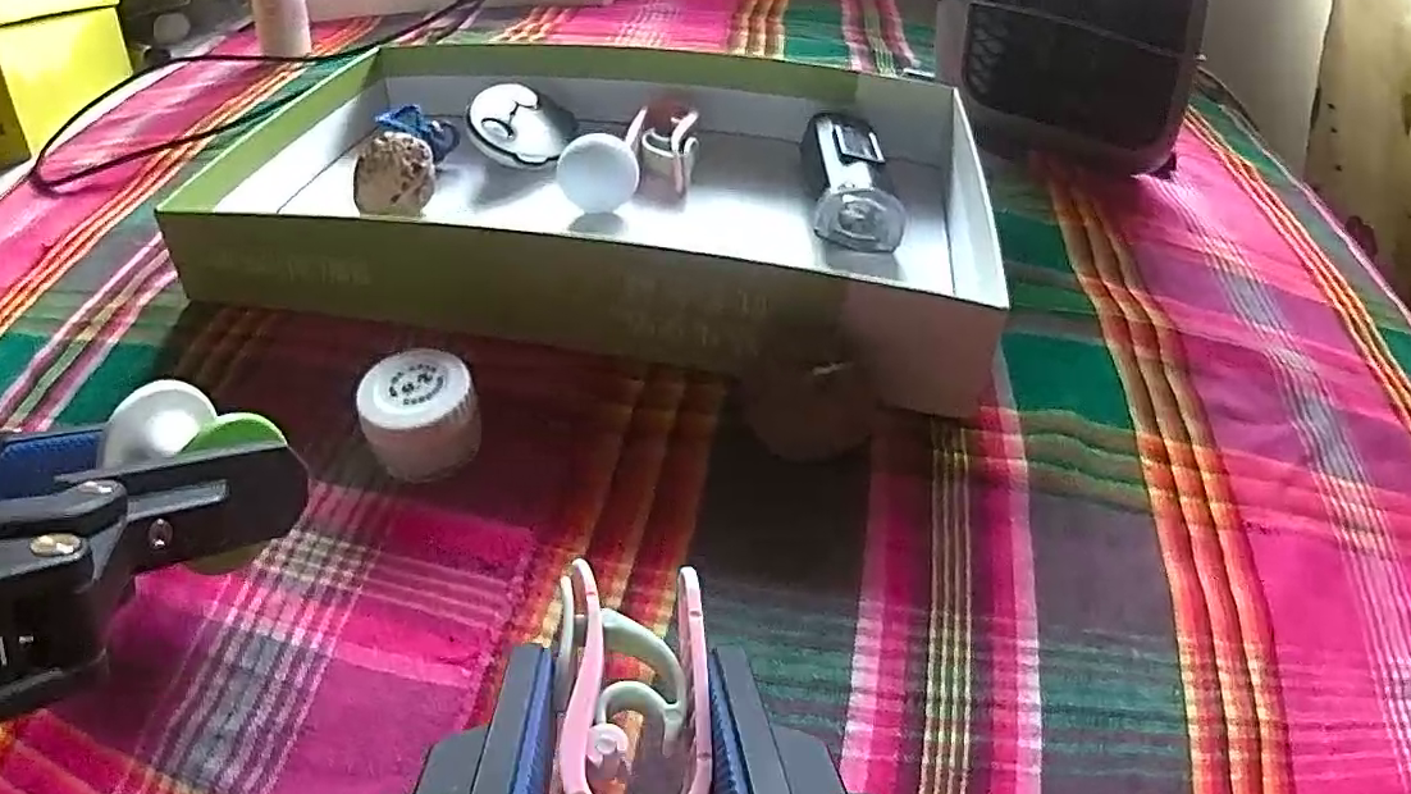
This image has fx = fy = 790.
If the robot was trying to centre the small white cap at x=421, y=418, did its aim overshoot to the left?
no
To spot the plaid cloth at x=1218, y=603 near the beginning of an edge-to-edge sweep of the photo, should the sweep begin at the left or right edge?
right
I want a half-size crop that excludes the part of the plaid cloth at x=1218, y=603. Which half do I discard, left or right?
right
